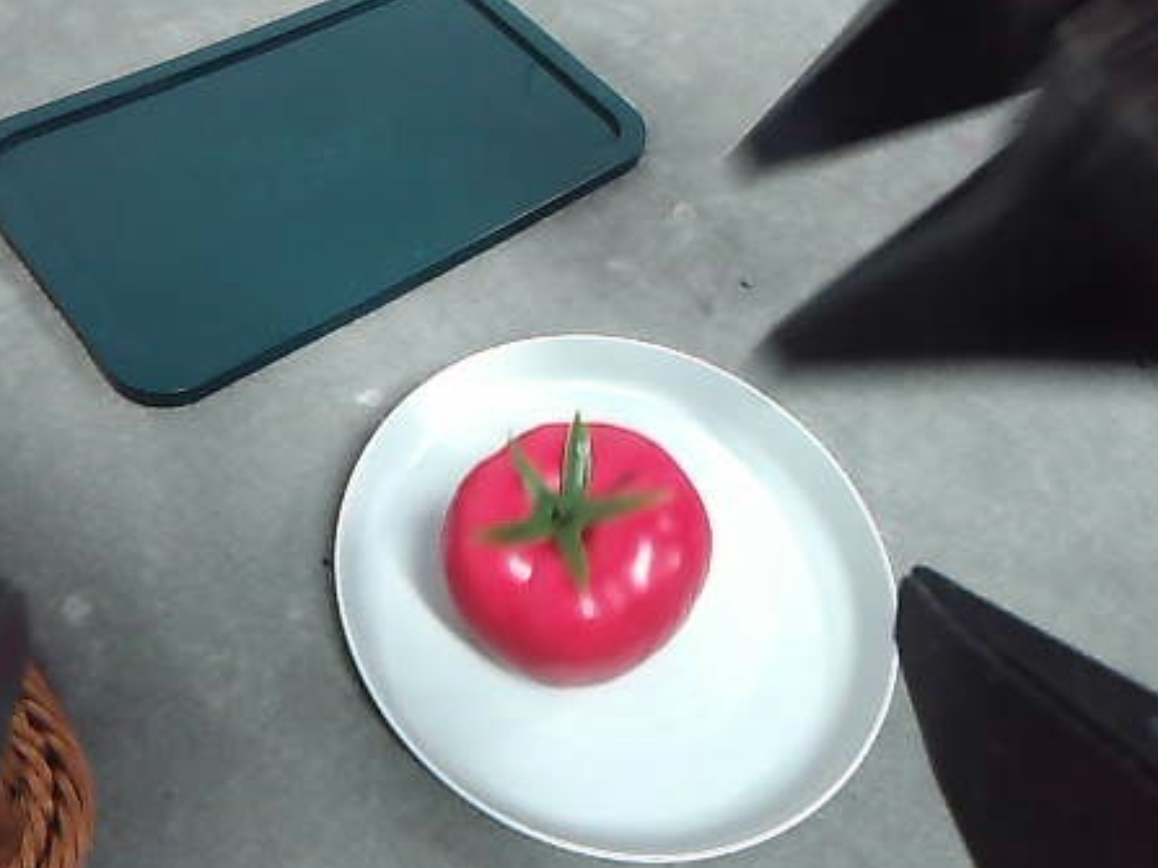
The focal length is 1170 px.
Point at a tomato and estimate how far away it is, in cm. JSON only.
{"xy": [579, 537], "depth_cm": 35.6}
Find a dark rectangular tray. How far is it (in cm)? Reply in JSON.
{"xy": [216, 205], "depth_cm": 48.9}
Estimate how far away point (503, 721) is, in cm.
36.6
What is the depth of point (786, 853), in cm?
35.4
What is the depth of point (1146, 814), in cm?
8.3
